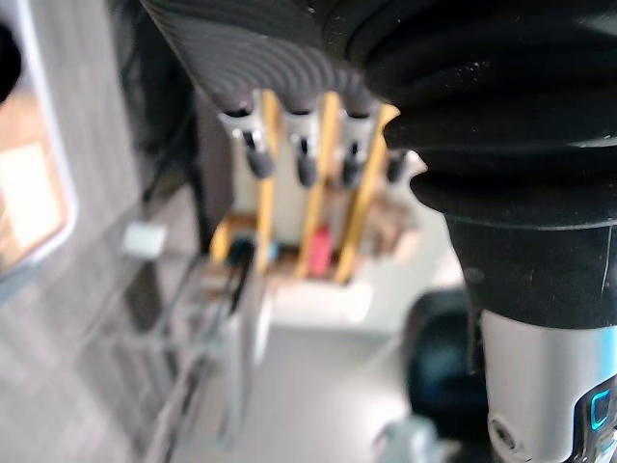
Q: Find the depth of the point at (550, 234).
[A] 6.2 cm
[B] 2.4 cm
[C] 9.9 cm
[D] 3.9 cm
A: [A]
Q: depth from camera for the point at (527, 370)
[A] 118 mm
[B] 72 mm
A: [B]
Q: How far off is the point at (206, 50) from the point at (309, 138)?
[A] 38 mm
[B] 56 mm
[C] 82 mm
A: [B]
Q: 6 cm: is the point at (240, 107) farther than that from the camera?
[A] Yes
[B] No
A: [A]
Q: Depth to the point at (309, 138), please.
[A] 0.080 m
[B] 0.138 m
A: [B]
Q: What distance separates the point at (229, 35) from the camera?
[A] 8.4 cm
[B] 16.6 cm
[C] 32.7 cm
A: [A]
